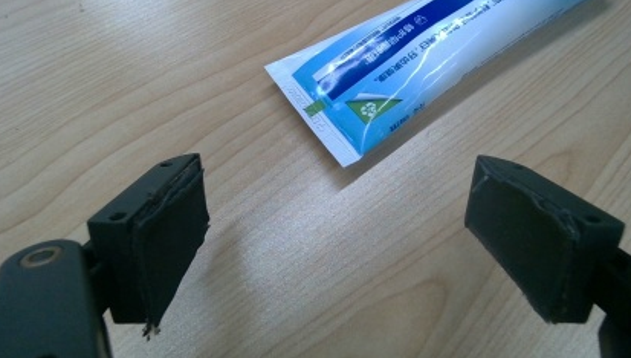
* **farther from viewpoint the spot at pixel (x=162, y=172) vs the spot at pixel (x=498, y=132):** The spot at pixel (x=498, y=132)
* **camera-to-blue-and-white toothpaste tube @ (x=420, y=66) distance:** 128 millimeters
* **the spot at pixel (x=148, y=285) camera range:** 68 millimeters
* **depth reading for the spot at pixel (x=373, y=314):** 107 millimeters
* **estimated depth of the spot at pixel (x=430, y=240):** 118 millimeters
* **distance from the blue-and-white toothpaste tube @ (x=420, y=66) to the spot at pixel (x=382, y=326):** 95 millimeters
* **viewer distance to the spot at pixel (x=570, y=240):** 65 millimeters
